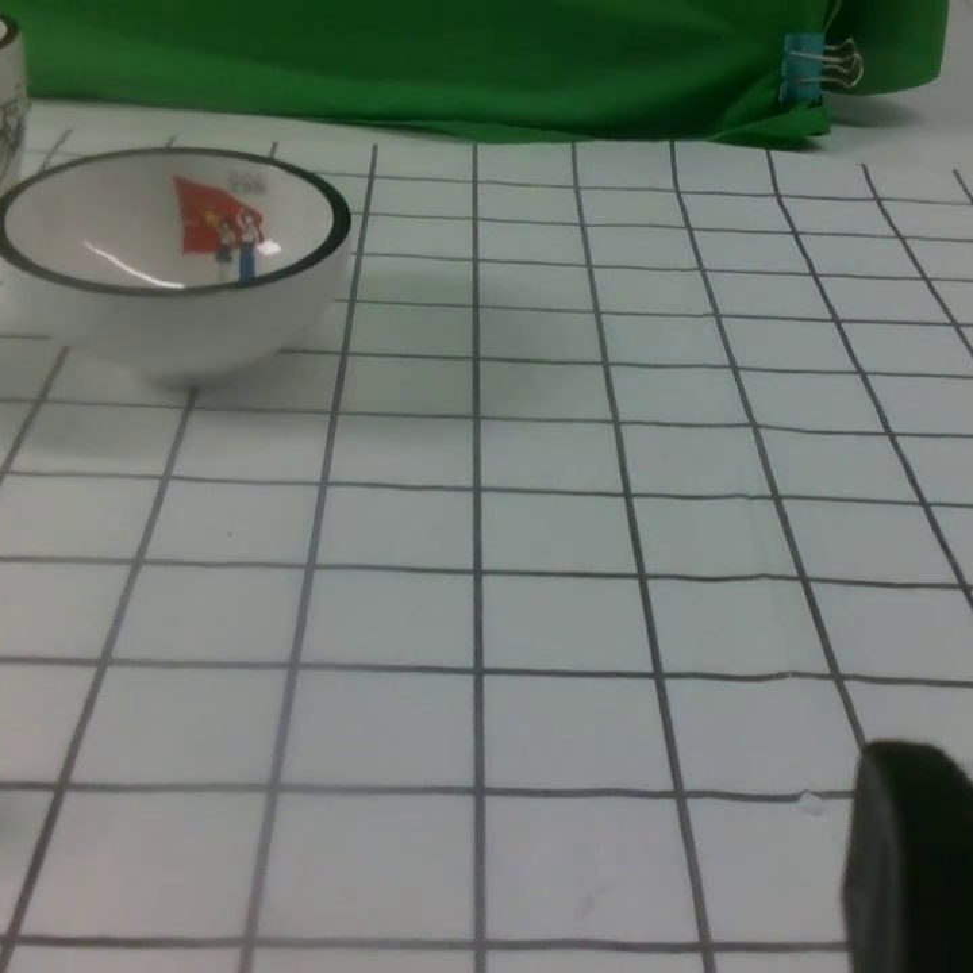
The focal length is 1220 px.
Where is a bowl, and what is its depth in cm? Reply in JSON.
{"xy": [172, 247], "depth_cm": 44.8}
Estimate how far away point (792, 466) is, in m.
0.409
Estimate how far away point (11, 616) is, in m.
0.327
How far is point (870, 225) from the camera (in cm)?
57.2
